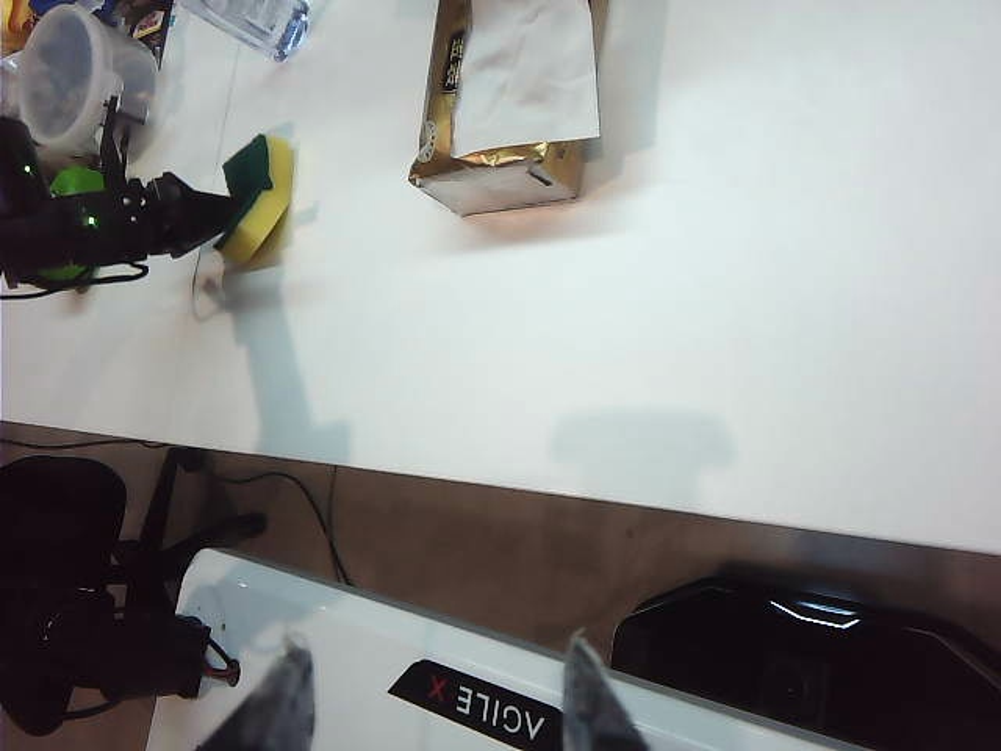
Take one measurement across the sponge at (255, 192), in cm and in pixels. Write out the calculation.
True size ≈ 10.9 cm
Endpoints: (248, 260), (262, 135)
Size in pixels = √((262 - 248)² + (260 - 135)²) = 126 px
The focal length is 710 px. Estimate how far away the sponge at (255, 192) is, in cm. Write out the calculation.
Depth = focal length × true size / size in pixels = 710 × 10.9 / 126 = 61.4 cm
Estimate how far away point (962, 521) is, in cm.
28.0
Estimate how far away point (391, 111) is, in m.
0.562
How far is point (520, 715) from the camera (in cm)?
38.7
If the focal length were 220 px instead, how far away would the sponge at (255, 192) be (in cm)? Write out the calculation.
Depth = focal length × true size / size in pixels = 220 × 10.9 / 126 = 19.0 cm
